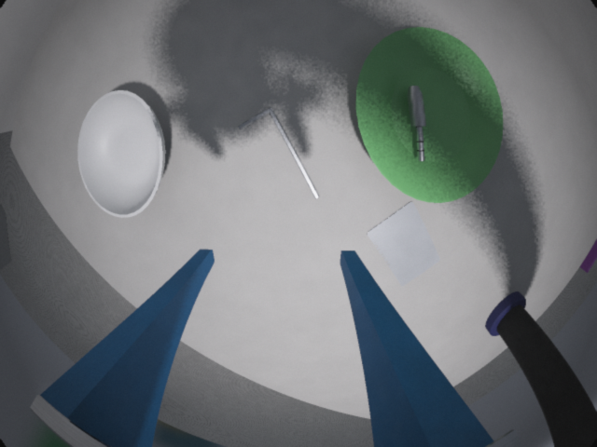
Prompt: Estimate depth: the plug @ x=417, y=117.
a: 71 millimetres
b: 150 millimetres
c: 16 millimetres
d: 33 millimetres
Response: b

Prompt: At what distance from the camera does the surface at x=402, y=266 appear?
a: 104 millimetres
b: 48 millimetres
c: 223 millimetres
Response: c

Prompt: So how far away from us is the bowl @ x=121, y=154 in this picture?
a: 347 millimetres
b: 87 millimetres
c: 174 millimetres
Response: c

